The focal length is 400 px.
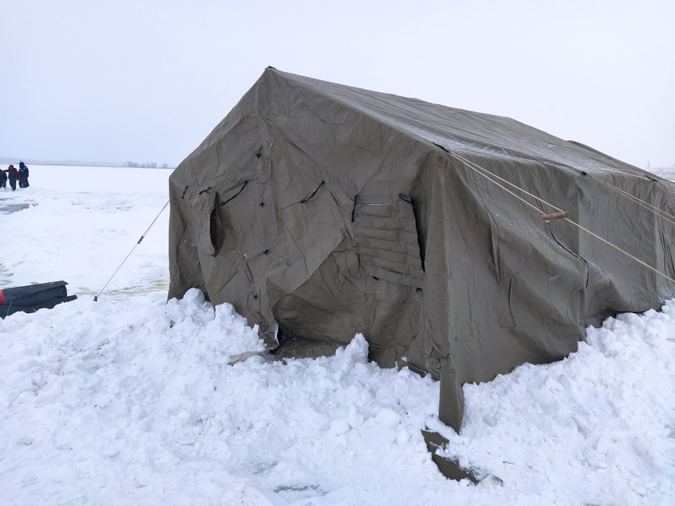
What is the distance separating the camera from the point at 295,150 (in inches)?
146

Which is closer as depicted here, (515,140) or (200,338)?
(200,338)

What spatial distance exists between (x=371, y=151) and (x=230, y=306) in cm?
224

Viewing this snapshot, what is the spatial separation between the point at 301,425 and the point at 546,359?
2079 millimetres

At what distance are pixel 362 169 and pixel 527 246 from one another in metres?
1.40

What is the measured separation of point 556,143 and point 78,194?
20.0m

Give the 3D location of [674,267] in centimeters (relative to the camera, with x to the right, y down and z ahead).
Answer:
(430, 19, 514)

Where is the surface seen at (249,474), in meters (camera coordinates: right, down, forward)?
(-0.55, 1.39, 2.52)

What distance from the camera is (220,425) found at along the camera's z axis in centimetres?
289

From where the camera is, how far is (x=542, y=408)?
292cm

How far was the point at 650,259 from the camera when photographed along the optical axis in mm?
4633

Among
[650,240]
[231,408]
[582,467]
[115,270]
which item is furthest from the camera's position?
[115,270]

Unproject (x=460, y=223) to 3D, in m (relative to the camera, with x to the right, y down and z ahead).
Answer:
(0.88, -0.21, 2.89)

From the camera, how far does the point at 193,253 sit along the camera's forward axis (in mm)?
4770

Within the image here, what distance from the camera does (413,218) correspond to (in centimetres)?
297

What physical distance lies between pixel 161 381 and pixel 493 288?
279 centimetres

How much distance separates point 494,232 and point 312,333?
1883mm

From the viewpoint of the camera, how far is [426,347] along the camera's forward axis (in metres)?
2.96

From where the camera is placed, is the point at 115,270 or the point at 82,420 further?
the point at 115,270

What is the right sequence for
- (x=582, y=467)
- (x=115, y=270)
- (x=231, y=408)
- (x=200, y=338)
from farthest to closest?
(x=115, y=270), (x=200, y=338), (x=231, y=408), (x=582, y=467)

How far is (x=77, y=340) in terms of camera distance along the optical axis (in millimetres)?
3895

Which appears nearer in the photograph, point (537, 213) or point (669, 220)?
point (537, 213)

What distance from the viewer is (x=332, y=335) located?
147 inches
